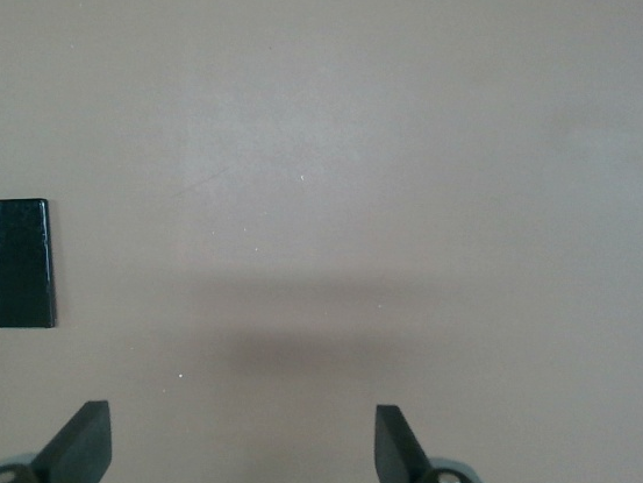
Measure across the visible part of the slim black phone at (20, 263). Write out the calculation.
True size ~ 15.5 cm
Edge pixels: (16, 200), (25, 326)
Apparent size = sqrt((25 - 16)**2 + (326 - 200)**2) = 126 px
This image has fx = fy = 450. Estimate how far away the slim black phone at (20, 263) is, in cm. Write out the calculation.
Depth = focal length * true size / apparent size = 450 * 15.5 / 126 = 55.4 cm
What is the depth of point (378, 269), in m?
0.538
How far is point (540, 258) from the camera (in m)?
0.532
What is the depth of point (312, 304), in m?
0.544
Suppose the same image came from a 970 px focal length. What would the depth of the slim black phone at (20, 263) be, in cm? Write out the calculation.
Depth = focal length * true size / apparent size = 970 * 15.5 / 126 = 119.3 cm
